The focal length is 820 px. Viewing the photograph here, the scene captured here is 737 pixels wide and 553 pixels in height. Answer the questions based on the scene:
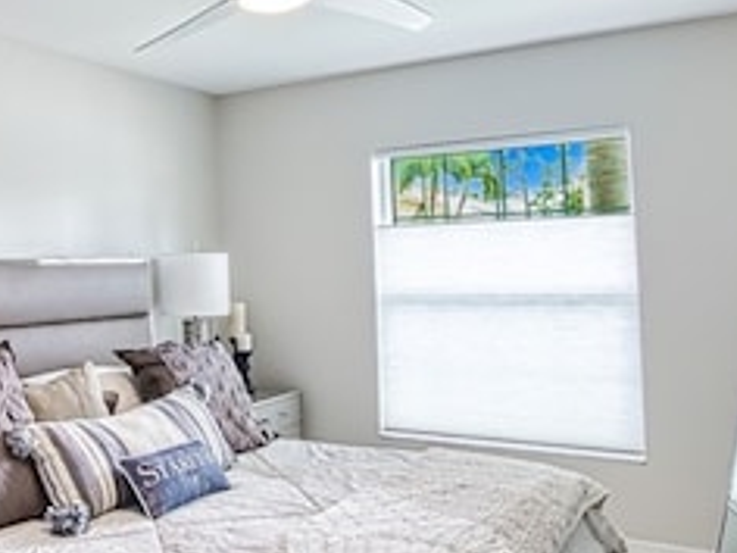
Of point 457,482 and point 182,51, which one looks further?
point 182,51

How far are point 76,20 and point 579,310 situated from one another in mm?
2896

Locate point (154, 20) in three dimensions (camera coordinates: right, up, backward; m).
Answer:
(-0.98, 1.15, -3.57)

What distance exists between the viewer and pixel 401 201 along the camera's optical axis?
492 cm

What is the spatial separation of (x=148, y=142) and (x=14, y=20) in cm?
128

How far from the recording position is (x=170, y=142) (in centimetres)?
481

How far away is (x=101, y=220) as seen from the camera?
14.0 ft

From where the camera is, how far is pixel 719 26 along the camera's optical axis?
13.8ft

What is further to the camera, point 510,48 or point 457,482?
point 510,48

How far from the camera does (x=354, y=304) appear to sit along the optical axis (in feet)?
16.2

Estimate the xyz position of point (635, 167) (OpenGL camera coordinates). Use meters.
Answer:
(1.25, 0.54, -4.34)

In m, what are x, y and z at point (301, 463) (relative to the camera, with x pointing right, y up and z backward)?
(-0.27, -0.69, -3.01)

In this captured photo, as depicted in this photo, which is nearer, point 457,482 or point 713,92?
point 457,482

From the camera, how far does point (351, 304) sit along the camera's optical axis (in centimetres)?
494

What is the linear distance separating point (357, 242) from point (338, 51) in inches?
44.5

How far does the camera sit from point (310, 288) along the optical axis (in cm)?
504

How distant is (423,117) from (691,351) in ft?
5.93

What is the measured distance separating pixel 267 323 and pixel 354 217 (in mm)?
882

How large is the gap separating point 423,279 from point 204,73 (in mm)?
1723

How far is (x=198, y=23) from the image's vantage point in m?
2.68

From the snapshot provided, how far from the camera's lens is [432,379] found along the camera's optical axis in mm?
4857
